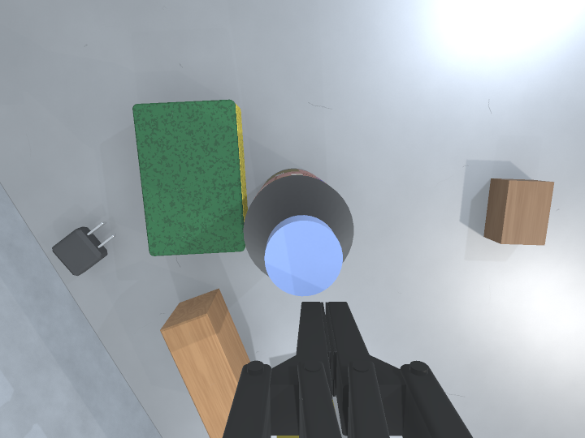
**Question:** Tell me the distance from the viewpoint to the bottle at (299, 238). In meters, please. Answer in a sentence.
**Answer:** Measured from the camera, the bottle at (299, 238) is 0.143 m away.

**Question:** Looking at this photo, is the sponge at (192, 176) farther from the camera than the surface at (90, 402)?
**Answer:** No.

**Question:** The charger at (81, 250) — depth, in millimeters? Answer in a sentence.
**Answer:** Seen from the camera, the charger at (81, 250) lies at a depth of 296 mm.

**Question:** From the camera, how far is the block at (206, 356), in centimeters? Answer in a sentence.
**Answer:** The block at (206, 356) has a depth from the camera of 27.3 cm.

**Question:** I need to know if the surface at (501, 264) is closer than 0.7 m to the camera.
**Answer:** Yes.

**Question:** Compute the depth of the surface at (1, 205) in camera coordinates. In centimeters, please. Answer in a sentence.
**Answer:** The surface at (1, 205) lies at roughly 71.4 cm from the camera.

